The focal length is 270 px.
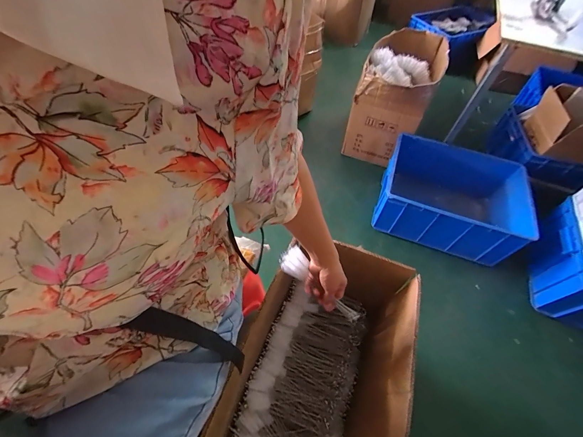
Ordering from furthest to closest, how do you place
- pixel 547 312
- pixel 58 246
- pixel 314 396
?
pixel 547 312, pixel 314 396, pixel 58 246

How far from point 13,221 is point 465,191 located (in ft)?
5.124

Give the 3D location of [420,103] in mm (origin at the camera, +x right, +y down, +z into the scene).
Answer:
(530, -474, 1131)

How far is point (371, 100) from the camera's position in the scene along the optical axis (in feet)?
3.882

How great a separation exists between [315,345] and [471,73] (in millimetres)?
2178

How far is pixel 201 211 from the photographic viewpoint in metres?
0.194

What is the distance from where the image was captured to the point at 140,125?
13.6 centimetres

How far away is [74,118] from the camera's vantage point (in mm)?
124

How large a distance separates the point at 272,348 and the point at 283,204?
0.525m

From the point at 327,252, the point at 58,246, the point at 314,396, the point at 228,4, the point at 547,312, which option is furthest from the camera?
the point at 547,312

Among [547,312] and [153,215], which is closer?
[153,215]

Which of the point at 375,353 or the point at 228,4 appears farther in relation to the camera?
the point at 375,353

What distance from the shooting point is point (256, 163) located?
8.85 inches

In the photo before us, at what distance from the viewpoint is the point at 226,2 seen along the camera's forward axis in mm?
126

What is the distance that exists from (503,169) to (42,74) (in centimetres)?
153.8

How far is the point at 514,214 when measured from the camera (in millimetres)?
1142

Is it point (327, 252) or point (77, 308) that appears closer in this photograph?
point (77, 308)

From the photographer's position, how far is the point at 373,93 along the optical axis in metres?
1.148

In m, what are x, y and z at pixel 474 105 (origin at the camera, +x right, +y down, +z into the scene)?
(0.739, -0.458, 1.109)

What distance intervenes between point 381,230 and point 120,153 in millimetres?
1141

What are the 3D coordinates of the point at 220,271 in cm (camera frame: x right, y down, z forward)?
(-8.9, 6.6, 34.3)

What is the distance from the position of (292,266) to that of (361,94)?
950 mm

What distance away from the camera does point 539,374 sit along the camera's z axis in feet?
3.052
